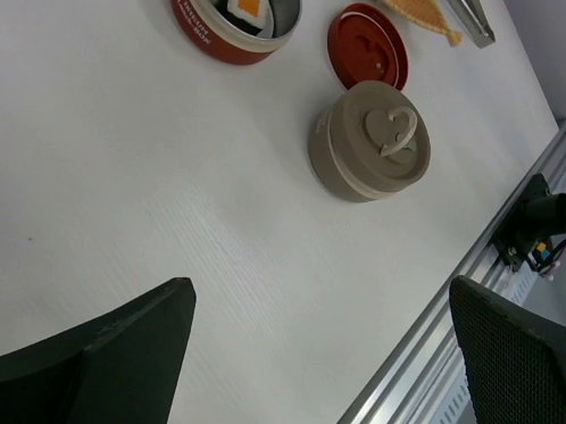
Q: How far is pixel (155, 133) from where the picture was taken?
A: 39 centimetres
Q: Is pixel (56, 225) further back in the scene than pixel (559, 41)?
A: Nope
Q: Check whether pixel (543, 241) lies at a greater depth than pixel (185, 160).
A: Yep
Q: Say the depth of pixel (175, 123).
A: 40 centimetres
Q: What's the 3D distance pixel (185, 160) to pixel (559, 41)?
A: 76 centimetres
Q: what is distance of pixel (279, 19) to the camera
A: 44 centimetres
Q: Between pixel (155, 133) and pixel (279, 19), how far is it?
A: 17 centimetres
